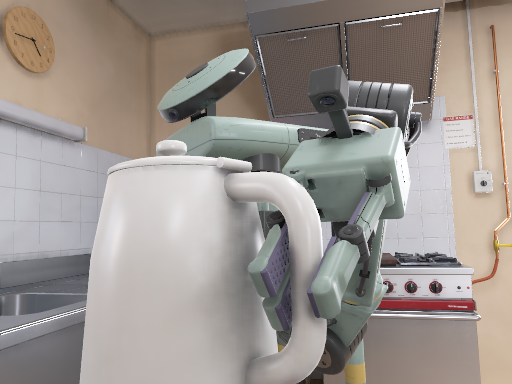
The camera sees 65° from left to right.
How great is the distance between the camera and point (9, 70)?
1861 millimetres

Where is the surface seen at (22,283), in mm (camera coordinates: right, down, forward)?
(-1059, 415, 1835)

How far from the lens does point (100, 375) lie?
0.790 feet

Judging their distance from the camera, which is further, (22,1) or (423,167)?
(423,167)

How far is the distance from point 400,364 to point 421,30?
5.446ft

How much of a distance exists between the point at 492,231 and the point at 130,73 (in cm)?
260.1

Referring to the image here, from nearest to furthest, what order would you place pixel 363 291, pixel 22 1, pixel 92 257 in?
pixel 92 257
pixel 363 291
pixel 22 1

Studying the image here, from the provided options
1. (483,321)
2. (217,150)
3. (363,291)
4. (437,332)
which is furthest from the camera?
(483,321)

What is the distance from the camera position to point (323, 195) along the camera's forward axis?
30.1 cm

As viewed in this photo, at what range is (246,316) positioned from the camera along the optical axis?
254 millimetres

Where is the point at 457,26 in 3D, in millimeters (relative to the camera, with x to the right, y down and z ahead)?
(1299, -1067, 2609)

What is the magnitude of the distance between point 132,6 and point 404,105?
2818 millimetres

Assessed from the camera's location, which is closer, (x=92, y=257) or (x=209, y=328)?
(x=209, y=328)

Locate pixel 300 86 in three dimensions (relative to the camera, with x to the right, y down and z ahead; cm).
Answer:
(26.9, -63.8, 244.8)

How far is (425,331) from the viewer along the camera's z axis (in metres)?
1.83

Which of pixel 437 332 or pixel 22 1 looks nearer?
pixel 437 332

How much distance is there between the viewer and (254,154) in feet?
2.51

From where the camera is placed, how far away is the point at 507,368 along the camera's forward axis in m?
2.38

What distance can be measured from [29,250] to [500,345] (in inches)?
104.13

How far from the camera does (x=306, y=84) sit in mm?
2432

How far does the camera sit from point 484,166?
2502 millimetres

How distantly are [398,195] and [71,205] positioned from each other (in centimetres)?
222.1

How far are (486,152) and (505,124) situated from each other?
20.3 centimetres
